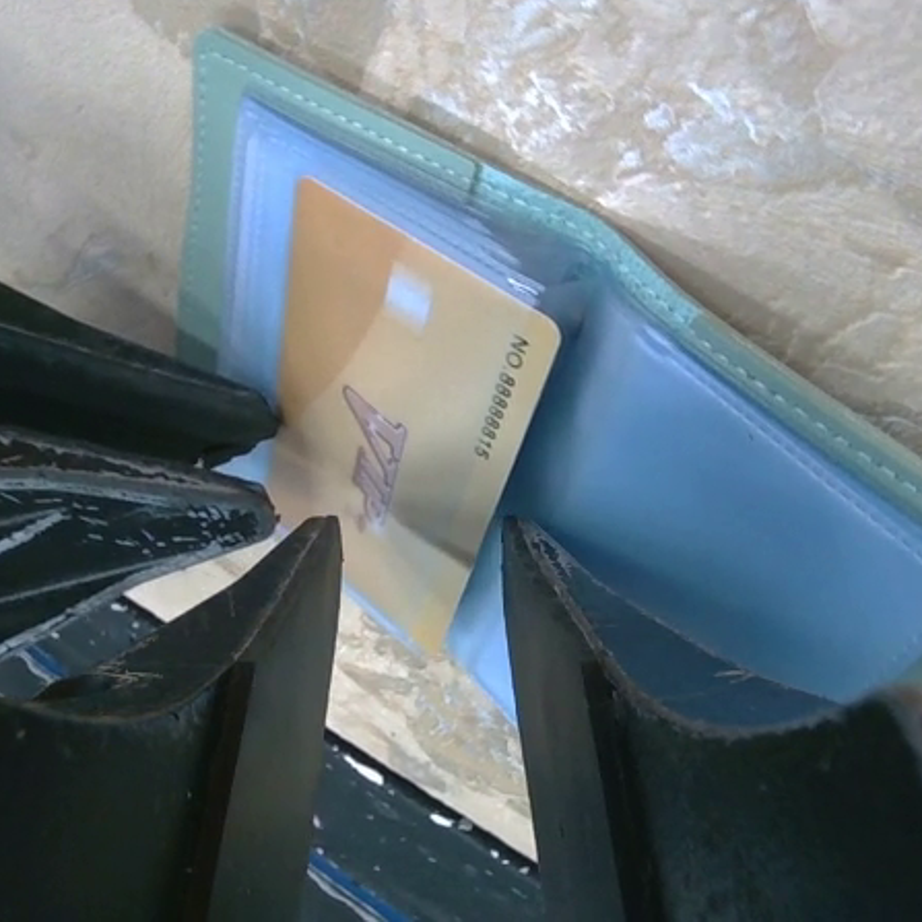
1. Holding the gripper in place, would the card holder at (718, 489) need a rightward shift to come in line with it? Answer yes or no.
no
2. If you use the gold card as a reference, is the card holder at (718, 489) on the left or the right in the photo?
right
